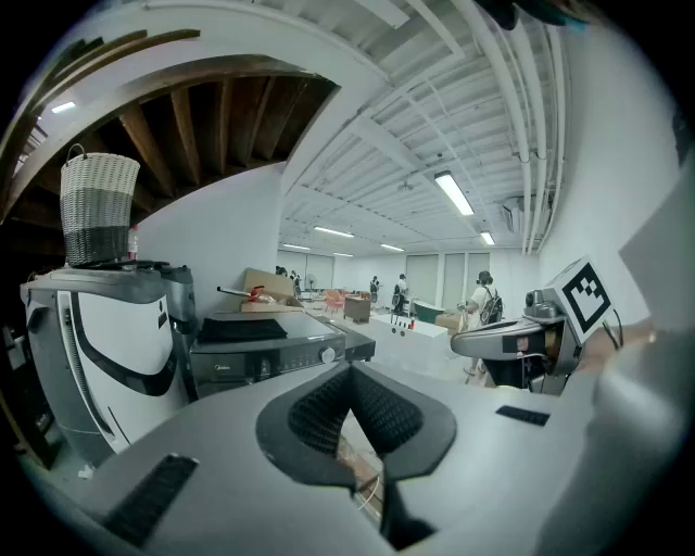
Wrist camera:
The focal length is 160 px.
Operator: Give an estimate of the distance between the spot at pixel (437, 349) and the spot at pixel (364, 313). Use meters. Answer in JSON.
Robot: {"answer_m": 2.589}
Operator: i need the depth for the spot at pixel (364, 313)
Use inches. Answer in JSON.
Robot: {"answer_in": 193.0}
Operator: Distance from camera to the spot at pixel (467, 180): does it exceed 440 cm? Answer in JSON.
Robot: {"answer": false}
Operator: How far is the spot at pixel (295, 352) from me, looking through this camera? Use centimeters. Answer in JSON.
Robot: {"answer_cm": 56.1}
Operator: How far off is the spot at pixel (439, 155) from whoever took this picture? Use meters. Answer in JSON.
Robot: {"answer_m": 1.483}
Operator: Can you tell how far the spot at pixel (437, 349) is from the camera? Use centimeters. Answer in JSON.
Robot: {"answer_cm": 255.4}
